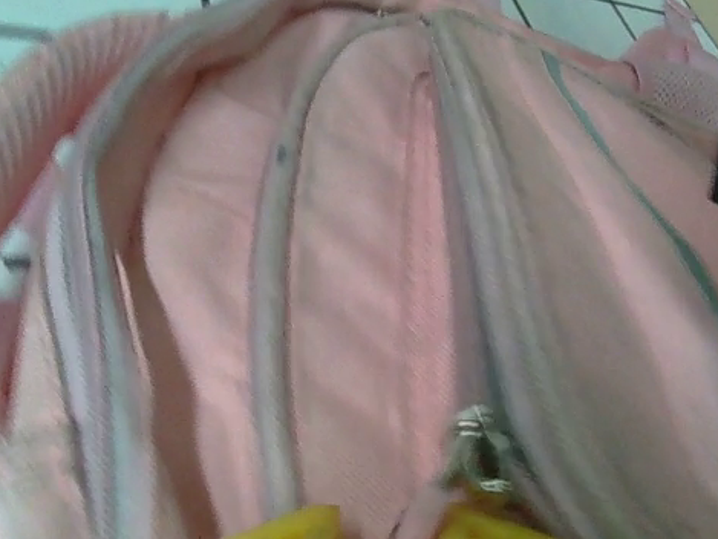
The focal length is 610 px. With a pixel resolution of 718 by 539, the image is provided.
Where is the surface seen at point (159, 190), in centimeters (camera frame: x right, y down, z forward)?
(-4.8, -1.9, 14.7)

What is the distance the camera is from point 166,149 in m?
0.155

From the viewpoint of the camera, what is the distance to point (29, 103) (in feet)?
0.459

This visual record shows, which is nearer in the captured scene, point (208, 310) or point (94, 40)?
point (208, 310)

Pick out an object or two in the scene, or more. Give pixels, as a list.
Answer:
- metal zip slider (481, 457)

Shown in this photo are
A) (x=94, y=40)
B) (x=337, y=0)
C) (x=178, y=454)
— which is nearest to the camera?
(x=178, y=454)

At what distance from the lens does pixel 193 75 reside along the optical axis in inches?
6.73

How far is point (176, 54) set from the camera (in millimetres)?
163

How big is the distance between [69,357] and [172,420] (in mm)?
22

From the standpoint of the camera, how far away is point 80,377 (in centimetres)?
10.9

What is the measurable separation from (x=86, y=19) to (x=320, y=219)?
16.5cm

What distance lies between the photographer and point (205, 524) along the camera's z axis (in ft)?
0.334

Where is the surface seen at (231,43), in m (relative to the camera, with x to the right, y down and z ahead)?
(-0.037, -0.066, 0.182)

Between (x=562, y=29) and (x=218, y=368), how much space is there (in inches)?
14.16

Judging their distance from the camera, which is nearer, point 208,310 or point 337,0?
point 208,310

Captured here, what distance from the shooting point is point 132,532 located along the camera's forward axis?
0.095 meters

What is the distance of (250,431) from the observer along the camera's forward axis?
0.112 metres

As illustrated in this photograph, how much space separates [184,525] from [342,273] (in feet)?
0.203
